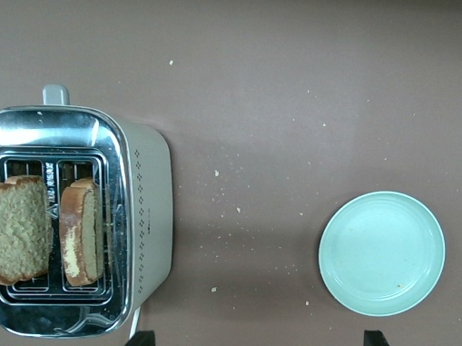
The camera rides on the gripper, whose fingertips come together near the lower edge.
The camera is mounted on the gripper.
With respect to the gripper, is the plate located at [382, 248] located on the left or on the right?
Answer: Right
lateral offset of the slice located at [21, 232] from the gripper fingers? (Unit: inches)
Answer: Left by 10.0 in
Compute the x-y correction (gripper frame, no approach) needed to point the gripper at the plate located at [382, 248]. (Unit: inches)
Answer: Right by 6.6 in, down by 1.6 in
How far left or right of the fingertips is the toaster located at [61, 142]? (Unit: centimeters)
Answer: Left by 21.5 cm
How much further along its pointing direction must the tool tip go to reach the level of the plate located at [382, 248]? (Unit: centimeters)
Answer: 39.2 cm
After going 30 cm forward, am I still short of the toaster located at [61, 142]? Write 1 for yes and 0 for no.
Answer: 0
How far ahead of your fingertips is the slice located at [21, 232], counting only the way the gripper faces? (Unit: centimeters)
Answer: 19.0 cm
